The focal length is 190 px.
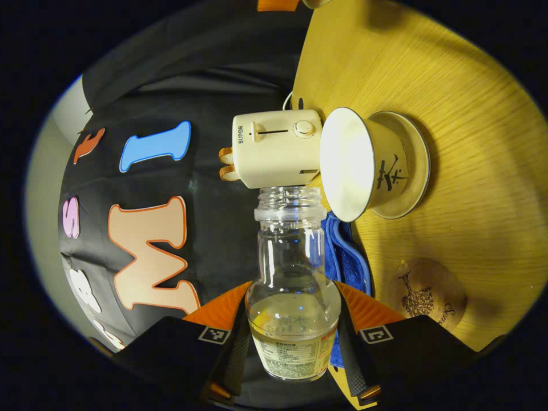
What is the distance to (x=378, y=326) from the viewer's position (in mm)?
58

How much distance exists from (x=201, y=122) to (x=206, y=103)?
0.386ft

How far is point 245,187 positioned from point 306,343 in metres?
0.505

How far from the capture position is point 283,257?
0.094 meters

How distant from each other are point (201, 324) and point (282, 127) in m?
0.371

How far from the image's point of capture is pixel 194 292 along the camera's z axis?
0.468 meters

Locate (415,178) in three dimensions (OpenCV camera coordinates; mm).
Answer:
(109, -24, 109)

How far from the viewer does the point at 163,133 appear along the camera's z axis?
0.557m

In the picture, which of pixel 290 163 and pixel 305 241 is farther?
pixel 290 163

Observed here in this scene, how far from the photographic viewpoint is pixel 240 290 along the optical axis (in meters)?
0.117

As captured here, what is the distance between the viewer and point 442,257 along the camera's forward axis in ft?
0.297

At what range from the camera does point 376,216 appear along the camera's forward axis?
0.186 m

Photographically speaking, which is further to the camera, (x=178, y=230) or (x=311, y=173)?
(x=178, y=230)

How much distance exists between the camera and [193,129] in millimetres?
567

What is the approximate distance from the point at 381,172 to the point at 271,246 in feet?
0.287

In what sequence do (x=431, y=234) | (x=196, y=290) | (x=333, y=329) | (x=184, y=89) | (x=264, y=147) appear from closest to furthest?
(x=333, y=329) → (x=431, y=234) → (x=264, y=147) → (x=196, y=290) → (x=184, y=89)

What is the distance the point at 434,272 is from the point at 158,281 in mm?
663

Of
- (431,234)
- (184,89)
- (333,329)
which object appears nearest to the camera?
(333,329)

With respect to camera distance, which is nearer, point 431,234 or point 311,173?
point 431,234

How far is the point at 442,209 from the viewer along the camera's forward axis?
0.095 m

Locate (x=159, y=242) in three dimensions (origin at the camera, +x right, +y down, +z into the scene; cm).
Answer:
(-36.5, 13.0, 48.6)

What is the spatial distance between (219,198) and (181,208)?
12.7 cm

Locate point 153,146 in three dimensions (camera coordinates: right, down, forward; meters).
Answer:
(-0.461, -0.248, 0.546)
